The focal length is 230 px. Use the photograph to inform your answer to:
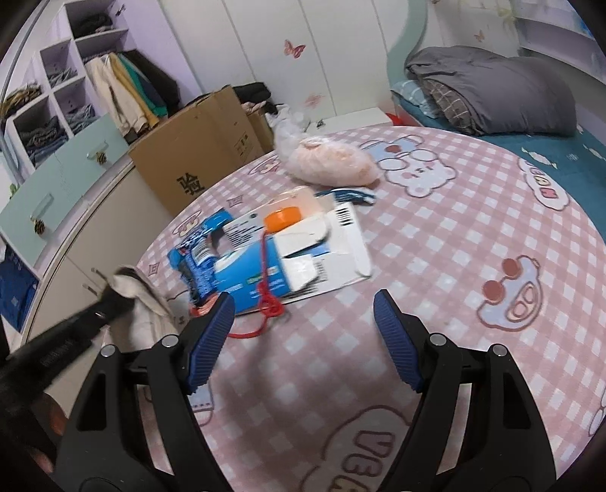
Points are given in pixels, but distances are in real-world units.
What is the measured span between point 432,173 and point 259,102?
1.137 m

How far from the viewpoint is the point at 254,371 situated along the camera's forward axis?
13.0 centimetres

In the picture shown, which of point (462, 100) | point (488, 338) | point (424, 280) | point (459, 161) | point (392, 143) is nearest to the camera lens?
point (488, 338)

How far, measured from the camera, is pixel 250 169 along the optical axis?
342mm

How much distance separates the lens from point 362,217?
0.642ft

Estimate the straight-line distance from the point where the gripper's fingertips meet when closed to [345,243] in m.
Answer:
0.049

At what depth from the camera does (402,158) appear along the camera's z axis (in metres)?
0.238

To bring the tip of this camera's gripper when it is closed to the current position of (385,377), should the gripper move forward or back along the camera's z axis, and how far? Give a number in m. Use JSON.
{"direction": "back", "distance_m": 0.025}

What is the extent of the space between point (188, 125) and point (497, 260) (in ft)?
2.801

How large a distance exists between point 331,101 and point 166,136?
95.9cm

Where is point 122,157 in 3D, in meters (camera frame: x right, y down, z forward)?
(-0.854, -0.353, 0.805)

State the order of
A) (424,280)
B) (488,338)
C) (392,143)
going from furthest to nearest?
(392,143) → (424,280) → (488,338)

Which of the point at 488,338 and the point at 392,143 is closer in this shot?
the point at 488,338

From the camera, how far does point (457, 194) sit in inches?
6.85

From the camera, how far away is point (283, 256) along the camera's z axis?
0.519ft

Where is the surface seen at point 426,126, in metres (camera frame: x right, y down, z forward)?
(0.539, -0.474, 0.859)

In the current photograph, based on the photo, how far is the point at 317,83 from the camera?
1.154 m

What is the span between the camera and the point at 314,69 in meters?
1.092

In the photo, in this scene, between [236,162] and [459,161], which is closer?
[459,161]

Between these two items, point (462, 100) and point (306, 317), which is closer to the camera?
point (306, 317)

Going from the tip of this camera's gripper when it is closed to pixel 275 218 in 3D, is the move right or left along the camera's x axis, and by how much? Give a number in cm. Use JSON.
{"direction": "left", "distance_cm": 2.3}

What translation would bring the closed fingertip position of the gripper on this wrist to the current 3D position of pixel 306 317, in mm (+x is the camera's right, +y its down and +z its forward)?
(0, 20, 19)

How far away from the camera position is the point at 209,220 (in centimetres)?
24.7

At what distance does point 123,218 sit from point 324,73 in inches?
49.29

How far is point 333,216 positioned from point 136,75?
49.35 inches

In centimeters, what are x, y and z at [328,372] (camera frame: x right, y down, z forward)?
(1.3, 8.1, 11.7)

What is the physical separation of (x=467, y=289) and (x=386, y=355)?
0.217ft
